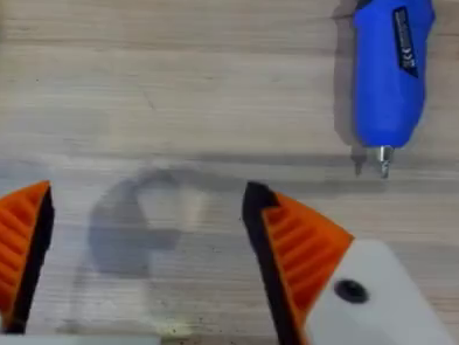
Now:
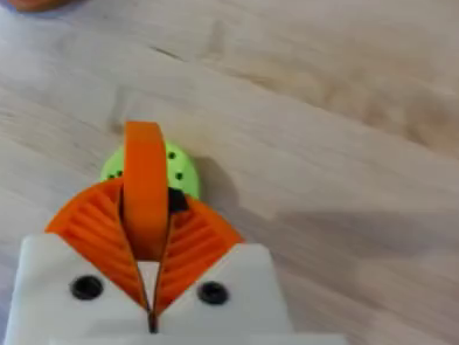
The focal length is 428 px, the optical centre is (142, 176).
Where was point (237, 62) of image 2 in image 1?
out of view
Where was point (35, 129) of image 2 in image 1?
out of view
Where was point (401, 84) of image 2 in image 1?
out of view
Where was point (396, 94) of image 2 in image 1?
out of view
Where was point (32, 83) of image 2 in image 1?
out of view
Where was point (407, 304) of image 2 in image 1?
[210, 33]
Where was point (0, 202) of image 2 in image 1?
out of view
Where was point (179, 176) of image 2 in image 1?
out of view
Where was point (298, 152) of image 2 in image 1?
out of view
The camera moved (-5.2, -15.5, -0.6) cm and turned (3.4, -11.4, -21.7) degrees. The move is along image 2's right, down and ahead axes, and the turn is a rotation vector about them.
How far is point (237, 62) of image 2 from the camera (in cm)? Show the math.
Same point in image 1: out of view, so can't triangulate
Depth ≈ 38.8 cm
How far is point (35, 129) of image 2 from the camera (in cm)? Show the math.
Same point in image 1: out of view, so can't triangulate
Depth ≈ 42.2 cm
